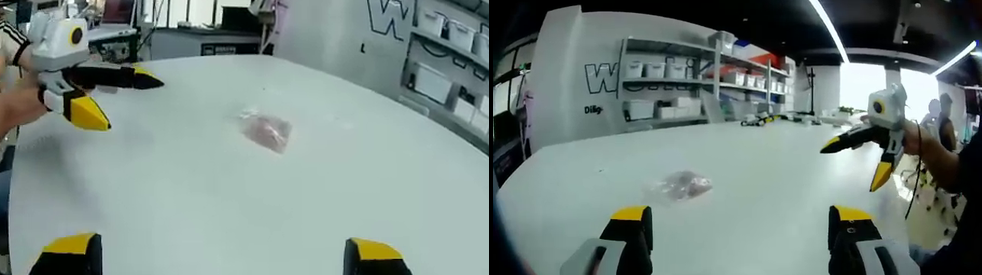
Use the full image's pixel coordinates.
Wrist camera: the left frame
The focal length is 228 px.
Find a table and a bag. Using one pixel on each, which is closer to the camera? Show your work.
Table: pixel (290, 222), depth: about 21.9 cm
Bag: pixel (265, 132), depth: about 38.1 cm
Compare the depths: 21.9 < 38.1
Answer: table
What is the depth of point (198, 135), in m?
0.37
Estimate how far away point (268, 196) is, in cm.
25.4
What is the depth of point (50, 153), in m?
0.28
